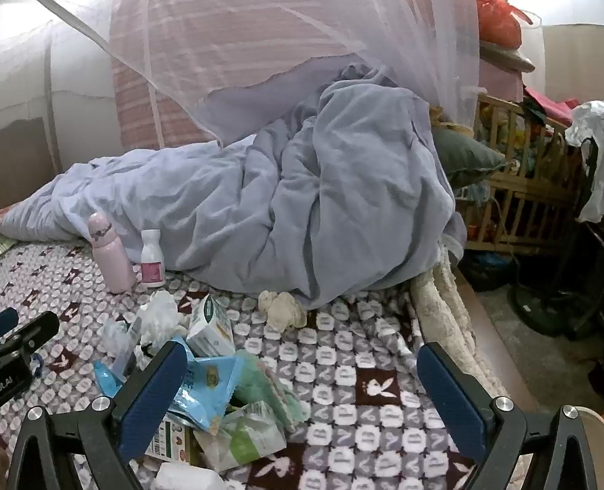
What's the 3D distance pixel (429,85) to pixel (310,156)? 10.3 inches
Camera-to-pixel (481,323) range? 13.0 inches
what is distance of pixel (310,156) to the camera 16.2 inches
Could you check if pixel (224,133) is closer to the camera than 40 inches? yes
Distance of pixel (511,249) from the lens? 37.8 inches
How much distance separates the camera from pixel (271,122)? 21.1 inches
